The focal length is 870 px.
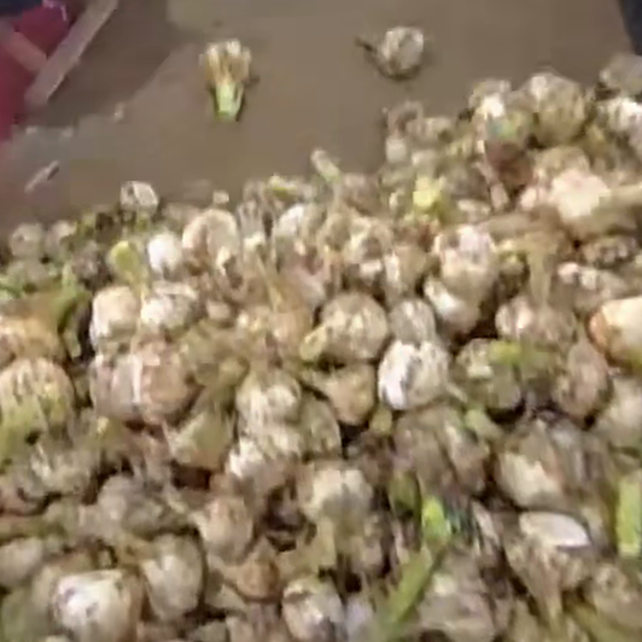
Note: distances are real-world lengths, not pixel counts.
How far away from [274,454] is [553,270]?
0.850 feet

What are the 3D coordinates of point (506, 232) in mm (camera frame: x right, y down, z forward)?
(143, -75, 725)

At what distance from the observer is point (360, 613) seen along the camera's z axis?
0.662m

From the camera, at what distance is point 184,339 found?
2.217 feet

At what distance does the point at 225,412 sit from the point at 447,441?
0.158m

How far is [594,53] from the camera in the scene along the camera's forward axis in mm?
1493

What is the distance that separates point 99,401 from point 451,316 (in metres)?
0.275

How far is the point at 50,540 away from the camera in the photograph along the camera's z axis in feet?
2.205

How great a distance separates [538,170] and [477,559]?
340 mm

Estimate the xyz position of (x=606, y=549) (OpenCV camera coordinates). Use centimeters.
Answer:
(18.1, 14.3, 65.6)

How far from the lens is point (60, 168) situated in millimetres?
1037

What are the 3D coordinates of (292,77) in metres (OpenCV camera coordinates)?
(-0.037, -0.320, 1.117)

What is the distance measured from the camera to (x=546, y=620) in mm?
654

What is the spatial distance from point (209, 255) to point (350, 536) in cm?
23.7

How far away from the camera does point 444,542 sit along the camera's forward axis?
62.0cm

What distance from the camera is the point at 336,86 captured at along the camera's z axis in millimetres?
1129

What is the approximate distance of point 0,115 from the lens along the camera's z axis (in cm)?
103.3
